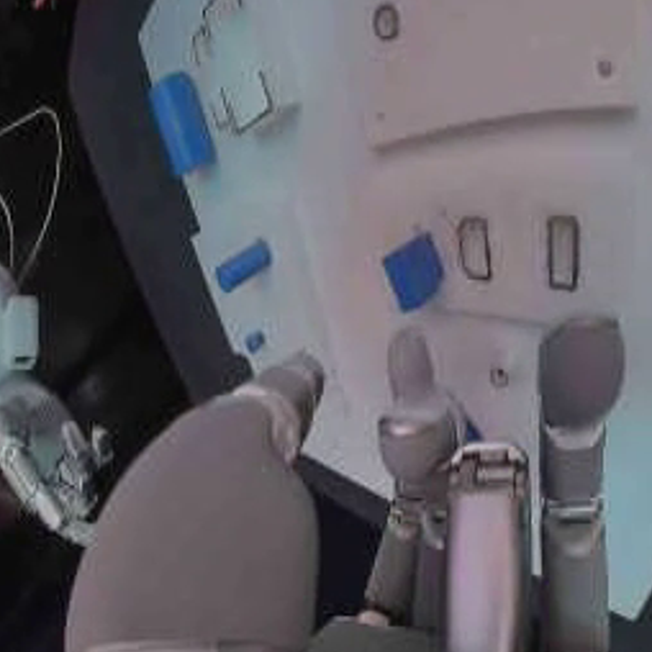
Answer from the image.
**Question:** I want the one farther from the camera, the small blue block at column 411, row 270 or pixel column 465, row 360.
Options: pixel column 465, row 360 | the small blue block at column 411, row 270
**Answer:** pixel column 465, row 360

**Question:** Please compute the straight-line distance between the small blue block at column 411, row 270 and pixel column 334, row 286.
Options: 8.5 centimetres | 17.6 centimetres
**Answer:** 8.5 centimetres

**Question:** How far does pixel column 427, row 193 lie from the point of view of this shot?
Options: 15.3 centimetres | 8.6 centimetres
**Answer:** 15.3 centimetres

